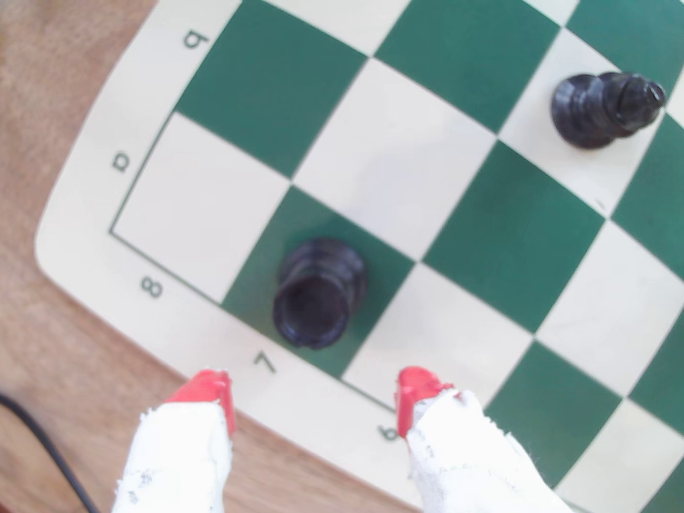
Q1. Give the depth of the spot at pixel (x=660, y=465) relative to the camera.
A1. 0.147 m.

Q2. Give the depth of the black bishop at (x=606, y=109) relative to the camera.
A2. 0.108 m.

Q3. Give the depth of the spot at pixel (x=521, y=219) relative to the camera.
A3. 0.139 m.

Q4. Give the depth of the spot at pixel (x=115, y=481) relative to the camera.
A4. 0.157 m.

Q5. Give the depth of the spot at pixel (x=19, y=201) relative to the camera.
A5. 0.146 m.

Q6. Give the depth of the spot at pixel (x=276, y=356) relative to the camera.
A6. 0.148 m.

